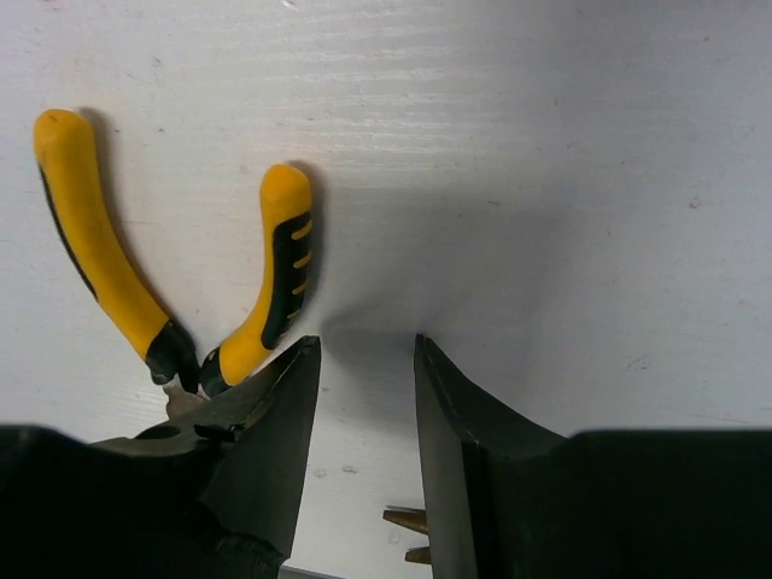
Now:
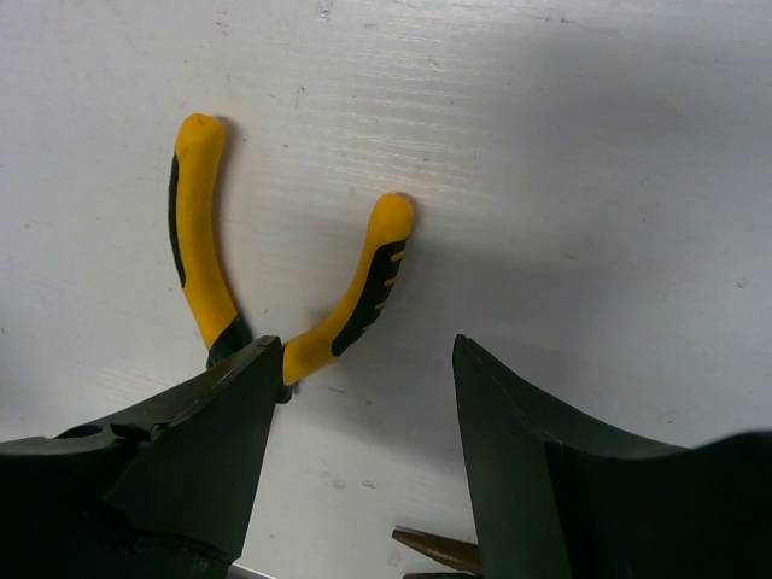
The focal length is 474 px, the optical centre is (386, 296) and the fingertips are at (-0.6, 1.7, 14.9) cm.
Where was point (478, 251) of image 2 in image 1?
[394, 211]
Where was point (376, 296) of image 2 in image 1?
[290, 280]
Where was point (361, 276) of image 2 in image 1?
[268, 262]
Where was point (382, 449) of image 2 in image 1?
[353, 434]
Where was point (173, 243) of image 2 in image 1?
[71, 256]
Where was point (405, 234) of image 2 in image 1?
[305, 207]
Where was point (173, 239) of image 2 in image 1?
[70, 252]
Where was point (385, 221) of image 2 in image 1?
[275, 197]
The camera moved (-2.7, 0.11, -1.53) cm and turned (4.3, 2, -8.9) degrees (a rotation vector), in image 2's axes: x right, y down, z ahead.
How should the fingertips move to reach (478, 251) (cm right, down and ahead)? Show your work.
Match in image 1: (394, 211)
Lens distortion: small
Corrected for the turn = (394, 211) rotated by (-4.3, -2, 8.9) degrees = (388, 248)
Disparity in x = 388 - 478 = -90 px
Pixels from centre = 388 - 386 = 2 px
Depth = (focal length * move right - pixels from centre * move ahead) / disparity = (474 * (-2.7) - 2 * (-1.53)) / (-90) = (-1279.8 - (-3.06)) / (-90) = -1276.74 / (-90) = 14.2 cm
Right of the camera = (x - centre x) * depth / focal length = (478 - 386) * 14.2 / 474 = 2.8 cm
Down from the camera = (y - centre y) * depth / focal length = (251 - 296) * 14.2 / 474 = -1.3 cm
From the fingertips = (right, down, depth) - fingertips = (2.8, -1.3, 14.2) - (-0.6, 1.7, 14.9) = (3.4, -3.0, -0.7) cm
Is that point where the fingertips would close? no
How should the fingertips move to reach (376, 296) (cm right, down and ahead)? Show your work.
Match in image 1: (290, 280)
Lens distortion: small
Corrected for the turn = (290, 280) rotated by (-4.3, -2, 8.9) degrees = (274, 299)
Disparity in x = 274 - 376 = -102 px
Pixels from centre = 274 - 386 = -112 px
Depth = (focal length * move right - pixels from centre * move ahead) / disparity = (474 * (-2.7) - (-112) * (-1.53)) / (-102) = (-1279.8 - 171.36) / (-102) = -1451.16 / (-102) = 14.2 cm
Right of the camera = (x - centre x) * depth / focal length = (376 - 386) * 14.2 / 474 = -0.3 cm
Down from the camera = (y - centre y) * depth / focal length = (296 - 296) * 14.2 / 474 = 0.0 cm
From the fingertips = (right, down, depth) - fingertips = (-0.3, 0.0, 14.2) - (-0.6, 1.7, 14.9) = (0.3, -1.7, -0.7) cm
Is that point where the fingertips would close? maybe
